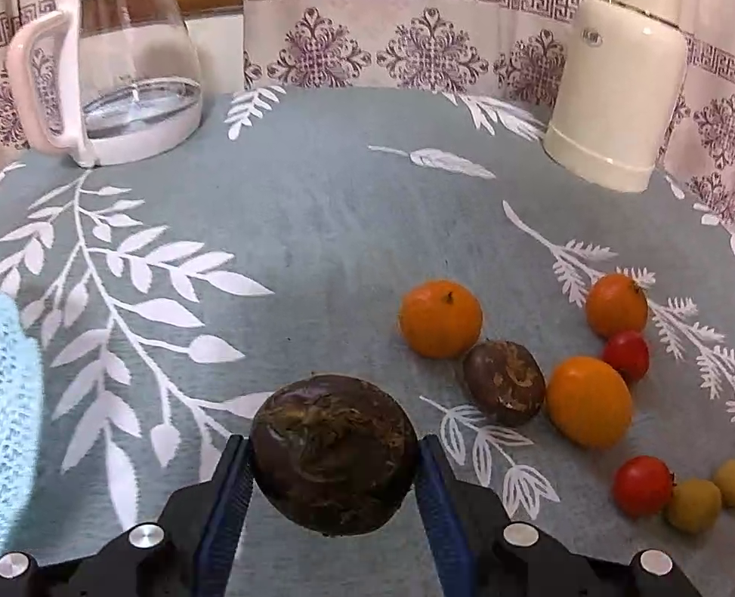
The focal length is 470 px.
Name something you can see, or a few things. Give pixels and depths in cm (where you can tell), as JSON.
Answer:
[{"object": "cream thermos", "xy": [619, 72], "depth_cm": 34.8}, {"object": "glass kettle", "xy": [124, 65]}, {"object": "dark brown wrinkled fruit", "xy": [335, 453], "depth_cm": 10.2}]

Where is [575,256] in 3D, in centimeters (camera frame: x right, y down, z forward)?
(14.6, -3.1, 30.4)

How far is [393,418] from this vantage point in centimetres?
11.0

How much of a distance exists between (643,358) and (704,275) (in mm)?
180

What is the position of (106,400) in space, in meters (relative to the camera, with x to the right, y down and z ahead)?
(-0.123, 0.047, 0.191)

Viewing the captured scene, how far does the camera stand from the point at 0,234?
277mm

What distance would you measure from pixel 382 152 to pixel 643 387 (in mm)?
282

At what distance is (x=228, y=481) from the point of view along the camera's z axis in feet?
0.304

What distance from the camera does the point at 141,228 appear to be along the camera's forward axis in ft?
0.959

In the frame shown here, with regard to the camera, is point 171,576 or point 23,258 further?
point 23,258

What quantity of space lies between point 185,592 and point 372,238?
0.842 feet

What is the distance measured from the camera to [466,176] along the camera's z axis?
375 millimetres

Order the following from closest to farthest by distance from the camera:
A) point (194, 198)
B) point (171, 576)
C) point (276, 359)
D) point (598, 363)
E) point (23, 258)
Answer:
point (171, 576), point (598, 363), point (276, 359), point (23, 258), point (194, 198)

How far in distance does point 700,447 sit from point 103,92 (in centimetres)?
52.8

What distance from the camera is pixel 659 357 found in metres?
0.240

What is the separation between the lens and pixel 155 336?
224 mm

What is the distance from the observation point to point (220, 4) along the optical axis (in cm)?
50.8

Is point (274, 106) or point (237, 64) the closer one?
point (274, 106)
